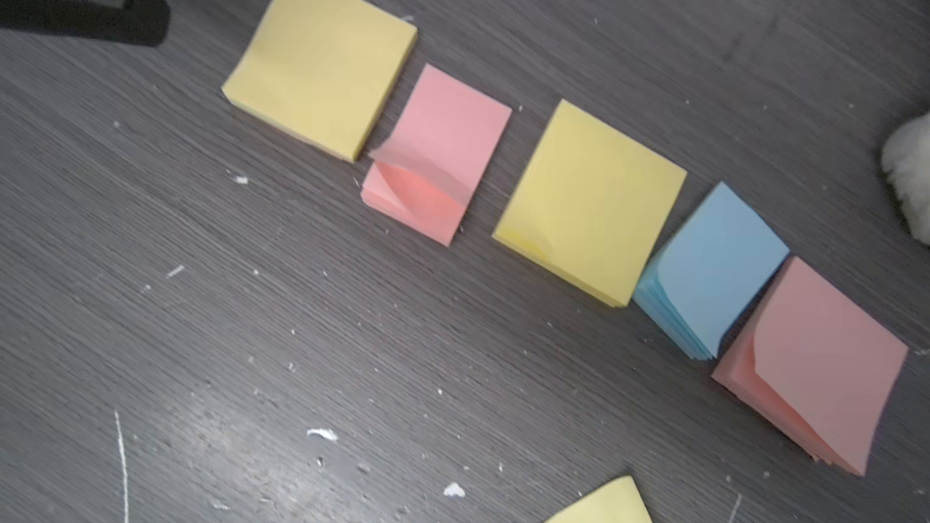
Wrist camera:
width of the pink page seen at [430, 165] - 5.2 cm.
